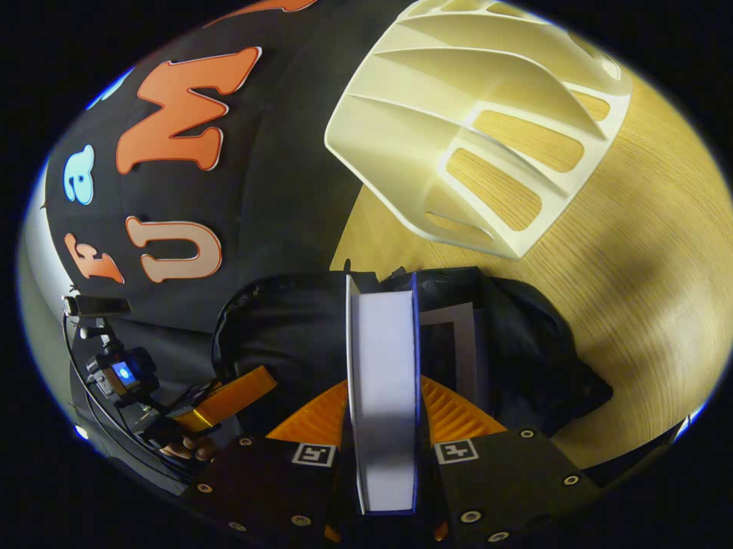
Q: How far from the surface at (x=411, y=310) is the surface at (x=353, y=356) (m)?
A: 0.038
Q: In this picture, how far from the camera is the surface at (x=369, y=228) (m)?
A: 0.571
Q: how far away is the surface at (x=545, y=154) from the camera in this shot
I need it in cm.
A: 16.1
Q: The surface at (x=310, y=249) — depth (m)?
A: 0.799
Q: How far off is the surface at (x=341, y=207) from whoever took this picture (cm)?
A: 69.4
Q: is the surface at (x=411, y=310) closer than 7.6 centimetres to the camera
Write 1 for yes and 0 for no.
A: 0
